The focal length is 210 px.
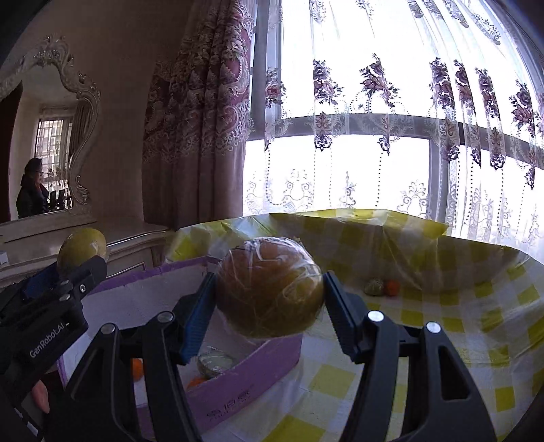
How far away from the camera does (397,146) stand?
551mm

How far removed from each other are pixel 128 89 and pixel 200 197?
759mm

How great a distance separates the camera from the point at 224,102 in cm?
52.7

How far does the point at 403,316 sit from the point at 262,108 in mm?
832

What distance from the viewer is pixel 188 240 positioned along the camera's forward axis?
416 mm

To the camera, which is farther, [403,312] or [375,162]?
[375,162]

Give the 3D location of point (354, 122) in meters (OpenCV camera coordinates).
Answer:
(0.258, -0.315, 0.562)

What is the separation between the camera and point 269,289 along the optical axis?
92 mm

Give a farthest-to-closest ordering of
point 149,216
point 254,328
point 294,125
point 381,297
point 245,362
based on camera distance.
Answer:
point 149,216
point 294,125
point 381,297
point 245,362
point 254,328

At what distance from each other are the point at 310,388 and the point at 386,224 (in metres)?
0.439

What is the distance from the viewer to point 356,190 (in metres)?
0.588

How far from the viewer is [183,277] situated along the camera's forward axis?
383mm

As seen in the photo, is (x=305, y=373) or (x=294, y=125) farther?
(x=294, y=125)

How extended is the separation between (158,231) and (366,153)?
68.3 centimetres

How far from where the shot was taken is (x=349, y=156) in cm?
58.7

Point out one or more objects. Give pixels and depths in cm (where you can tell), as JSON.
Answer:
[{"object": "small green fruit", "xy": [374, 286], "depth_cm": 47.0}, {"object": "table", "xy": [479, 346]}, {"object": "orange", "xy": [393, 287], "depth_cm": 45.2}]

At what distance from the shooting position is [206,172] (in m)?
0.598

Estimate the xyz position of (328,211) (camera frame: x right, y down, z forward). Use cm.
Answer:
(17.2, -3.7, 61.1)
